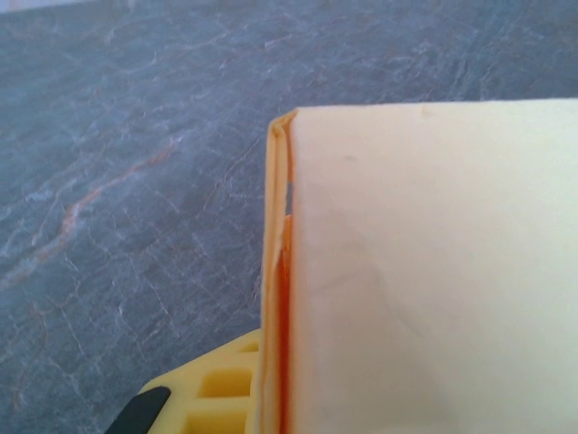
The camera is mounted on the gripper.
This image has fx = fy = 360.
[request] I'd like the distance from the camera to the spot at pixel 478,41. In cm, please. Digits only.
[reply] 33.1
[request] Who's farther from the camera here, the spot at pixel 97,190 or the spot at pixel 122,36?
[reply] spot at pixel 122,36
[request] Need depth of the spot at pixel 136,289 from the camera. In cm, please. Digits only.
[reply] 16.5
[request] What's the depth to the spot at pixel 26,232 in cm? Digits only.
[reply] 18.1
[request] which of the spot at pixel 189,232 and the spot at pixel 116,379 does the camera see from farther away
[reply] spot at pixel 189,232
